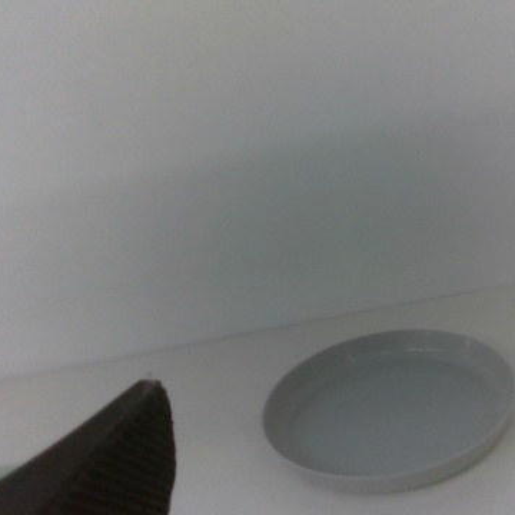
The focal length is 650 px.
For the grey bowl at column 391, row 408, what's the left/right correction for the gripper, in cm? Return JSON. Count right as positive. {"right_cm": 3.4}
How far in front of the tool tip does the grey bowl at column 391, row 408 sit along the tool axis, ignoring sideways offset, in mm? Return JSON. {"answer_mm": 317}
